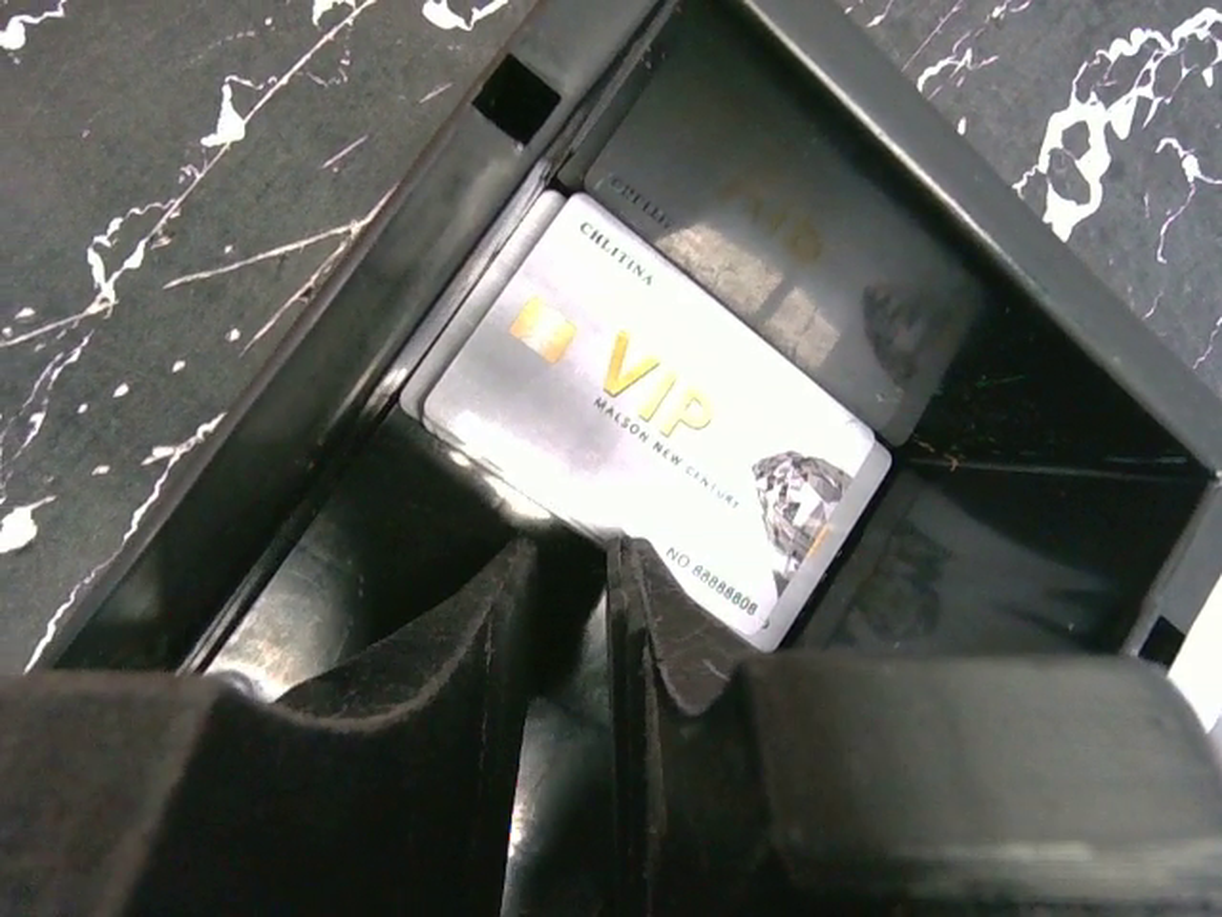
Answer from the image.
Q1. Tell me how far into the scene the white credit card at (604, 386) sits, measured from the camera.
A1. 15.1 cm

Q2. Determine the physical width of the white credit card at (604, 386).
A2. 5.4 cm

